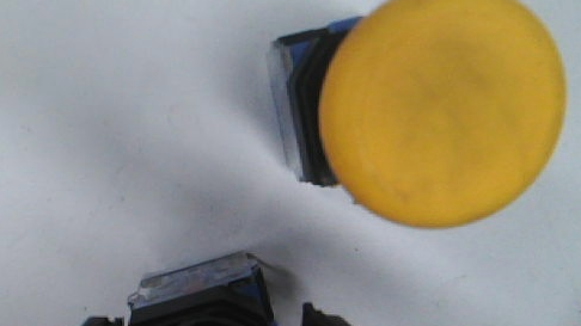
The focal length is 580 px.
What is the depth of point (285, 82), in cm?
13.9
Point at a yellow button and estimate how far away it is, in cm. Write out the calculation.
Pixel: (441, 105)
Endpoints: (319, 105), (563, 105)
Apparent span = 563 - 319 = 244 px
Physical span: about 3.8 cm
Depth = focal length * physical span / apparent span = 580 * 3.8 / 244 = 9.0 cm
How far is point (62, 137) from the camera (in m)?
0.163
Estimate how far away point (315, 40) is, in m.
0.135
